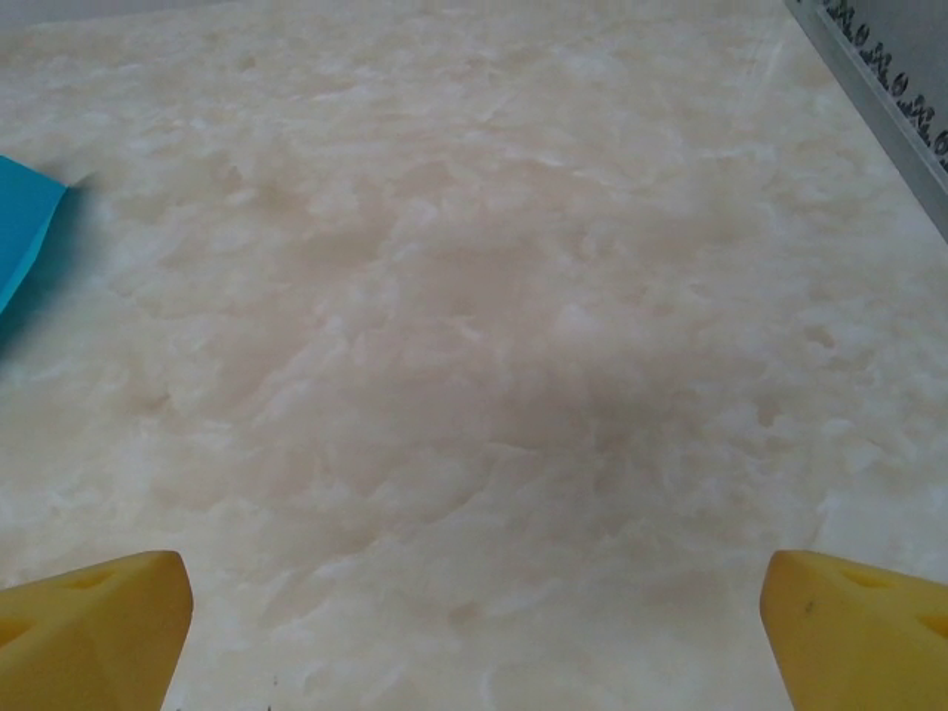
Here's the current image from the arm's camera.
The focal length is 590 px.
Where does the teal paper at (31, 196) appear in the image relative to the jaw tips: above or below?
above

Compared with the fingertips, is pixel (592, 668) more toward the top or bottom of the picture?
bottom

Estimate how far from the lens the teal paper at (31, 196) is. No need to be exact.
304 mm

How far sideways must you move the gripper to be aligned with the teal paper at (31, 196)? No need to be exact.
left: 233 mm

